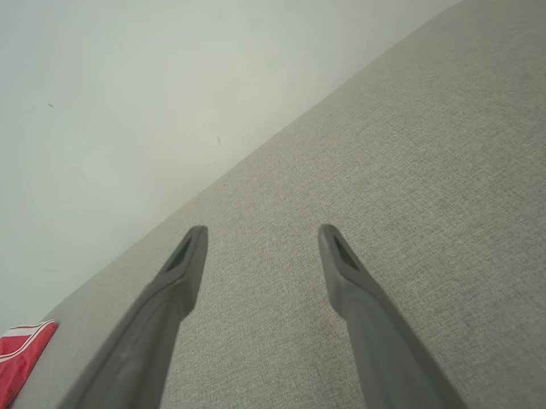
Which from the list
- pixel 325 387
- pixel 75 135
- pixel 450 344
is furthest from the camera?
pixel 75 135

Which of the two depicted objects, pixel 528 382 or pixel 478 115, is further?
pixel 478 115

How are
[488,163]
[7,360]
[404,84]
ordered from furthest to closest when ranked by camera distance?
[7,360]
[404,84]
[488,163]

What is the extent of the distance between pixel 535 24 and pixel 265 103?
1.284ft

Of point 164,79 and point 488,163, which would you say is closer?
point 488,163

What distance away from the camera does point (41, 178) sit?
1.803 ft

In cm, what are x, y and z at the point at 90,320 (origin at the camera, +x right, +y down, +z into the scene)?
(-25.1, 15.9, 37.6)

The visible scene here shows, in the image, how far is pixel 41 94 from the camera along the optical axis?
0.464 m

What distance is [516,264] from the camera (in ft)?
0.452

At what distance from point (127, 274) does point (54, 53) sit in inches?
14.82

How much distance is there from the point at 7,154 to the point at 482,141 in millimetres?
729

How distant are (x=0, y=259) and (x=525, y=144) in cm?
95.7

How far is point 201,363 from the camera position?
0.702 ft

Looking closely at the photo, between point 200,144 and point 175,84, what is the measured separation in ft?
0.390

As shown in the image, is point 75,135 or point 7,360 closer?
point 7,360

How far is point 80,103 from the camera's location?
1.583 feet

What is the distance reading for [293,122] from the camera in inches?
16.21

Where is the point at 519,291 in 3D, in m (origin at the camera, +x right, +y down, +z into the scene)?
(0.119, 0.042, 0.131)

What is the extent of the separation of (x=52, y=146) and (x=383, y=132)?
0.586 meters

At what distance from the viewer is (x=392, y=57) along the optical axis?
35.3cm

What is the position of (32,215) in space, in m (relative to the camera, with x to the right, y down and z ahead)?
(-0.526, 0.024, 0.593)

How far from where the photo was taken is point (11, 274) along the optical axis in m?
0.672

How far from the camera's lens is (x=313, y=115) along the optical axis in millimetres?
377
